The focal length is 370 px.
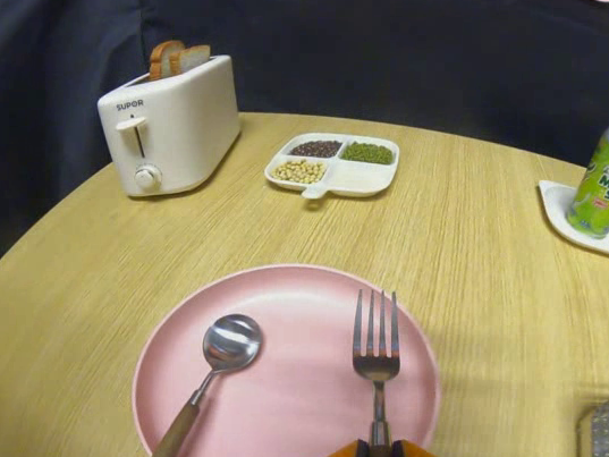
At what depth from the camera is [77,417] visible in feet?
0.72

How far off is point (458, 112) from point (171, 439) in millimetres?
719

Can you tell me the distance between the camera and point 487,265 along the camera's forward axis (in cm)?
32.3

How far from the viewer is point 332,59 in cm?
69.2

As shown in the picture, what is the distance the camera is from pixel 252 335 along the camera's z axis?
0.860ft

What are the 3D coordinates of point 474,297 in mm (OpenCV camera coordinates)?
(146, 66, 291)

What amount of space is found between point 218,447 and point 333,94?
740 millimetres

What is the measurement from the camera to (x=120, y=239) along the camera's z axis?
0.41 metres

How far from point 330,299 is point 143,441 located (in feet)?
0.61

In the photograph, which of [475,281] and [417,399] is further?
[475,281]

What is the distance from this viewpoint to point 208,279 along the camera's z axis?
1.118 ft

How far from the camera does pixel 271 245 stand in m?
0.37

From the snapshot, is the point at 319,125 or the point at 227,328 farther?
the point at 319,125

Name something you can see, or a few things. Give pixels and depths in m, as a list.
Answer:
- counter [508,257]: 0.332 m
- pink plate [281,405]: 0.220 m

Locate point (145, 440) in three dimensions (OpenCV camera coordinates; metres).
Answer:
(-0.109, 0.141, 0.182)

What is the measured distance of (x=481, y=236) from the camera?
0.36 metres

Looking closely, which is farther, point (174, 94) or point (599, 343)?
point (174, 94)

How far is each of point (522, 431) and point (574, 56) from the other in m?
0.67
